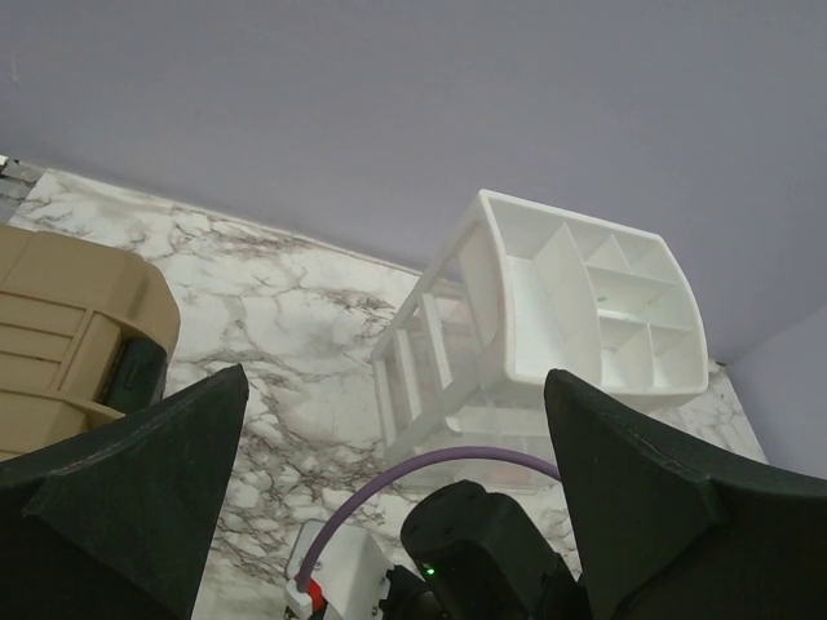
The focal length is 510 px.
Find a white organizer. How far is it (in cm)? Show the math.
Pixel: (535, 289)
Edges: (390, 327), (701, 320)
Apparent size = √((701 − 390)² + (327 − 320)²) = 311 px
Real size ≈ 31.3 cm
Depth = focal length × real size / apparent size = 510 × 31.3 / 311 = 51.3 cm
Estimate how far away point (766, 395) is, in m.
0.884
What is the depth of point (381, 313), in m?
0.671
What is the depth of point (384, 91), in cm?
54.4
